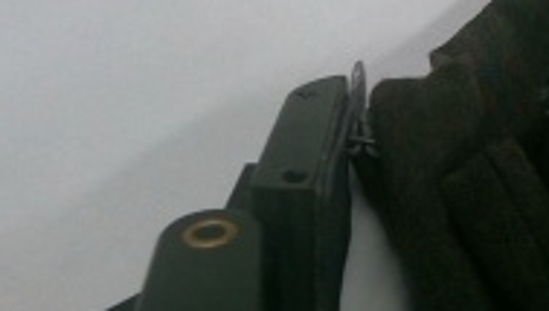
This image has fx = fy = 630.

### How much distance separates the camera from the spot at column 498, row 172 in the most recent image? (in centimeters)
around 9.1 centimeters

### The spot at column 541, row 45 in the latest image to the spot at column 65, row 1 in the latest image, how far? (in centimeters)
around 9.1 centimeters

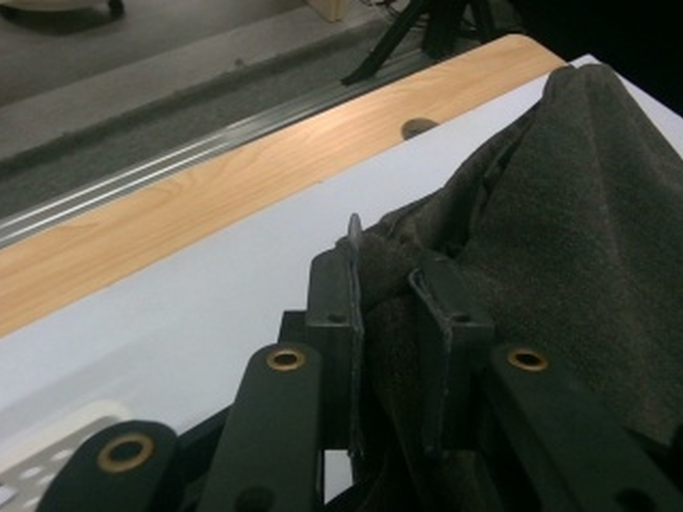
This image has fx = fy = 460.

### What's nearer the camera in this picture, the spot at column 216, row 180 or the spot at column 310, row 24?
the spot at column 216, row 180

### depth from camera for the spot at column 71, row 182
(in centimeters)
around 120.5 centimeters

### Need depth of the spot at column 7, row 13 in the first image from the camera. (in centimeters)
around 12.6 centimeters

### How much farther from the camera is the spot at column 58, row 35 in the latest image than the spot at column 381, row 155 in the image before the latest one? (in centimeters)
142.4 centimeters

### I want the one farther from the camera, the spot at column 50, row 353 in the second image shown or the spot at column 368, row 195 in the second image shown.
the spot at column 368, row 195 in the second image shown

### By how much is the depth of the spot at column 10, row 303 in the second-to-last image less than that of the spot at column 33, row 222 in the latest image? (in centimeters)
102.3 centimeters

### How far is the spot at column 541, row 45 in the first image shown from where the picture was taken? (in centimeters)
around 10.9 centimeters

